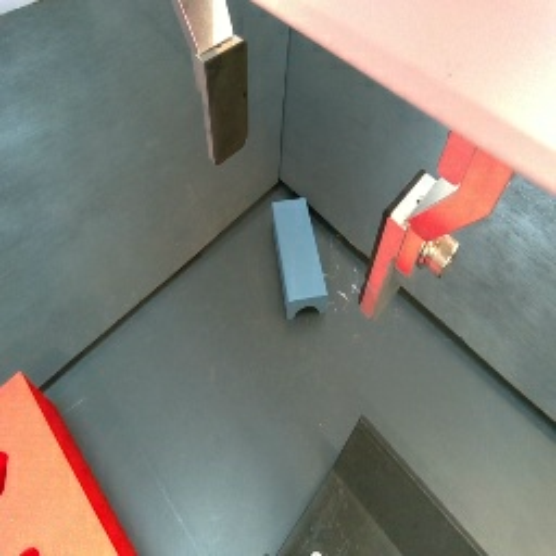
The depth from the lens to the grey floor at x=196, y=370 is 306 millimeters.
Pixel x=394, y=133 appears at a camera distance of 341 millimeters.
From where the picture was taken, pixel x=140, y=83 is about 323 millimeters away.
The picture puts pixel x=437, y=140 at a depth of 321 millimeters.
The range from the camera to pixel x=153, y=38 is 327 millimeters.
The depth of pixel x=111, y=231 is 314 millimeters.
